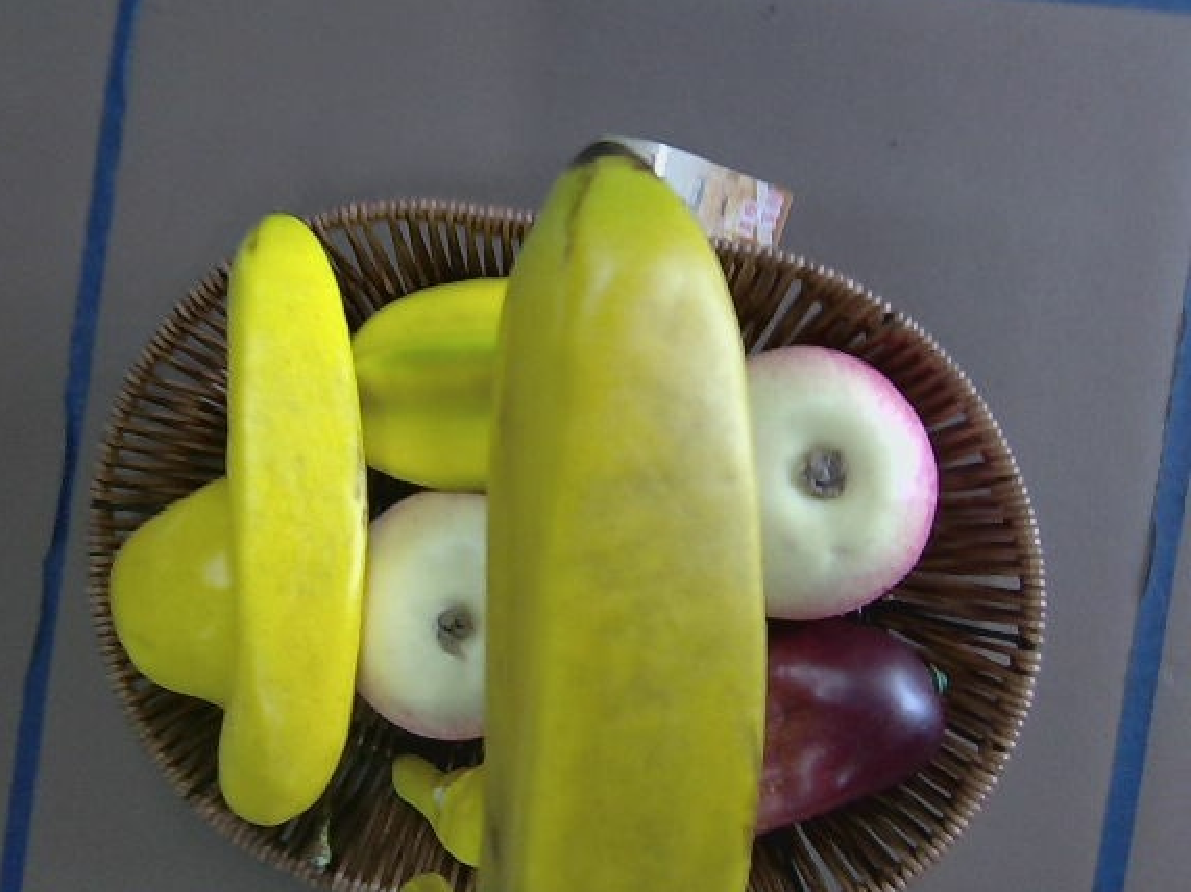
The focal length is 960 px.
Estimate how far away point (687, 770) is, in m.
0.113
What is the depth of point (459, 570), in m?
0.279
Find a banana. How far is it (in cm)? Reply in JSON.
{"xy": [622, 524], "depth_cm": 11.2}
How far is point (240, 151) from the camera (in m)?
0.370
